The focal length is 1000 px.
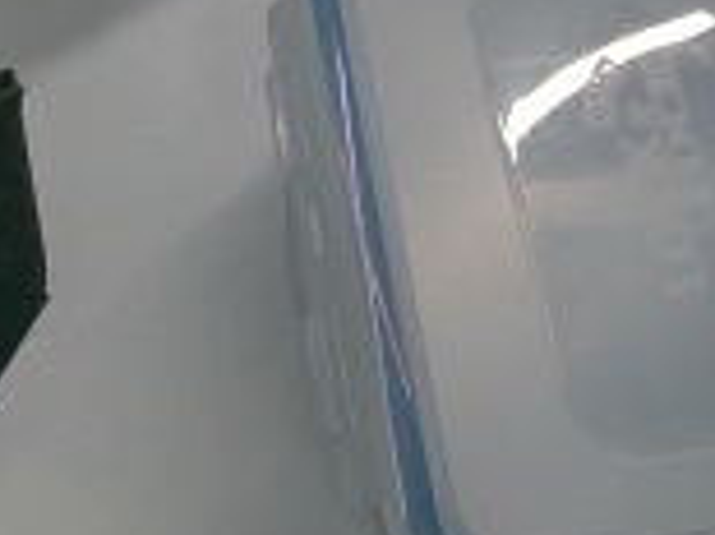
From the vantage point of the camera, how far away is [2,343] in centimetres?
9.5

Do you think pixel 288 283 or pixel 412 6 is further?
pixel 288 283

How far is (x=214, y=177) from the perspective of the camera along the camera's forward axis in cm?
22.1

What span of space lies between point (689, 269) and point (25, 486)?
129mm

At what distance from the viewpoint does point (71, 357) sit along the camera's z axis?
0.674ft

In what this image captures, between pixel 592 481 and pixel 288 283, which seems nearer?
pixel 592 481

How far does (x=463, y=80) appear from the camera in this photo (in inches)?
6.14

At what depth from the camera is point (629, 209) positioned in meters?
0.15

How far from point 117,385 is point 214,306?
0.03m

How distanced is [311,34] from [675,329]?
0.234 ft

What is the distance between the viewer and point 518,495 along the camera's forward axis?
13.9 centimetres

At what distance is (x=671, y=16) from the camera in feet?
0.54

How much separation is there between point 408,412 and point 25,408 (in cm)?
9.5

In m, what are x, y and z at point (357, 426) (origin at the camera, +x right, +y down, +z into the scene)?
(0.000, 0.022, 0.145)

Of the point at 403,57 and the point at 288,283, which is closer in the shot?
the point at 403,57

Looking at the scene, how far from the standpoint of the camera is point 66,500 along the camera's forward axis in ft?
0.65

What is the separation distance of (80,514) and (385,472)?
0.08m

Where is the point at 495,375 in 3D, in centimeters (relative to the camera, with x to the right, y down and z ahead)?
(1.9, 1.5, 14.3)

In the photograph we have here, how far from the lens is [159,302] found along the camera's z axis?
21.1 cm

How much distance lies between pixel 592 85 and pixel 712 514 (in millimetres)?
66

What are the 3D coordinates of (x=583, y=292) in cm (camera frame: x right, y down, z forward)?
(3.3, 0.3, 14.8)
